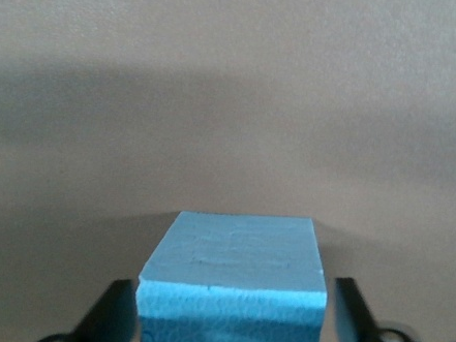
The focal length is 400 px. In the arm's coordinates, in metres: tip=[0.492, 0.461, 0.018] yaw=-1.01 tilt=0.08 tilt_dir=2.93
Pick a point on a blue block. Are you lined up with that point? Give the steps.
Blue block: at (233, 311)
Where the gripper would land: (234, 291)
Gap right in the picture ≈ 0.006 m
Gap up in the picture ≈ 0.020 m (measured parallel to the ground, though from here the point appears below the landing spot)
Picture right, in the arm's axes = (cos(yaw), sin(yaw)) = (cos(-1.01), sin(-1.01)) = (0.532, -0.847)
Picture up, in the arm's axes = (-sin(yaw), cos(yaw)) = (0.847, 0.532)
Move = gap right · picture right + gap up · picture up = 0.006 · (0.532, -0.847) + 0.020 · (0.847, 0.532) = (0.020, 0.006) m
Target = tip + move = (0.492, 0.461) + (0.020, 0.006) = (0.512, 0.467) m
Distance to move = √(0.020² + 0.006²) = 0.021 m
Lined up (within 0.02 m)? 0.021 ≥ 0.02, so no
